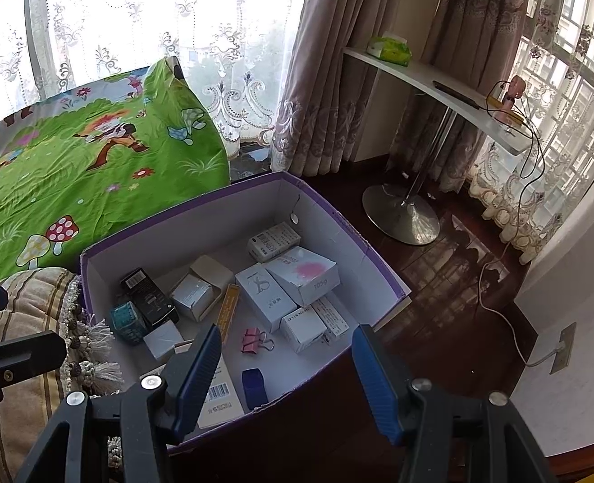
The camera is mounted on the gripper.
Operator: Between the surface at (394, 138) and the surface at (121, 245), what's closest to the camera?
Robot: That would be the surface at (121, 245).
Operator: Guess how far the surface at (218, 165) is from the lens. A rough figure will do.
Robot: Roughly 0.39 meters.
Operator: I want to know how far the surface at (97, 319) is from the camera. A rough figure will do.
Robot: About 0.22 meters from the camera.
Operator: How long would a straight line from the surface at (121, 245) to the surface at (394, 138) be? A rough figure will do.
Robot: roughly 1.55 meters
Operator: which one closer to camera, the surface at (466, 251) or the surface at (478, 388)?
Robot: The surface at (478, 388) is in front.
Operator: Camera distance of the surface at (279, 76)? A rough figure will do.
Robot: Around 0.99 meters.
